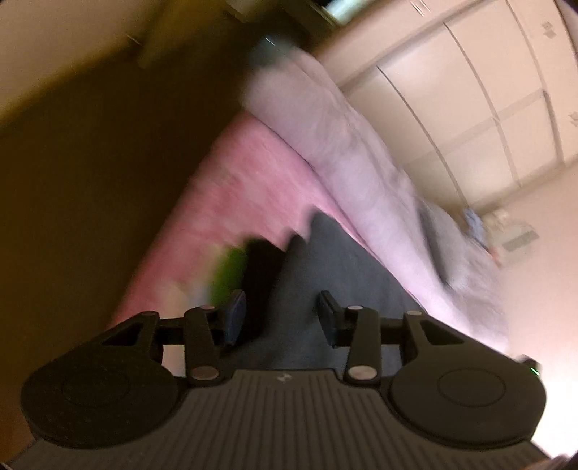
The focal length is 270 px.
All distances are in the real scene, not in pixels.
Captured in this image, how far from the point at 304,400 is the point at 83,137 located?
1113 millimetres

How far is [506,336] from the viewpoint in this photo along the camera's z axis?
1.160m

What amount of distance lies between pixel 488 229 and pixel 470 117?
1044mm

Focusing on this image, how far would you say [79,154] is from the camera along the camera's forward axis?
74.7cm

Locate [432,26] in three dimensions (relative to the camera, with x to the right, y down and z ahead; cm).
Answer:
(94.9, -132.5, 116.6)

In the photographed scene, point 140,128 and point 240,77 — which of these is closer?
point 140,128

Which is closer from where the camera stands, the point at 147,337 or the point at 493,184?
the point at 147,337

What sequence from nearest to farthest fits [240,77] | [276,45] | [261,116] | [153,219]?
[261,116], [153,219], [240,77], [276,45]

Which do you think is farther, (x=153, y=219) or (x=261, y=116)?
(x=153, y=219)

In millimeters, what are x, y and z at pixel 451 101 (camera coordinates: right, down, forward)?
(1201, -954, 1525)

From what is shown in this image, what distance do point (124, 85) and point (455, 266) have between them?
1.627 m

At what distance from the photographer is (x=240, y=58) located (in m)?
1.714

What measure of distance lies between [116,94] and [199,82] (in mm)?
524

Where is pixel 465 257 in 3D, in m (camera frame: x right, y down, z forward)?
(0.763, 0.096, 0.965)

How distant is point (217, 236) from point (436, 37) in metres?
1.862

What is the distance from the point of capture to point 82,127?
0.775 metres

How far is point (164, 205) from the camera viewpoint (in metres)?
0.948

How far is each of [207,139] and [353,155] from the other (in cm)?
82.0

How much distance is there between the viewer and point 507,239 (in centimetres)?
179.8

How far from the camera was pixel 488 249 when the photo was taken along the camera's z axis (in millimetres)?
1898

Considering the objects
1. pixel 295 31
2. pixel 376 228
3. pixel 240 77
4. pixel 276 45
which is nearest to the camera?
pixel 376 228

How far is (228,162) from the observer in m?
0.515

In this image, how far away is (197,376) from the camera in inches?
2.37
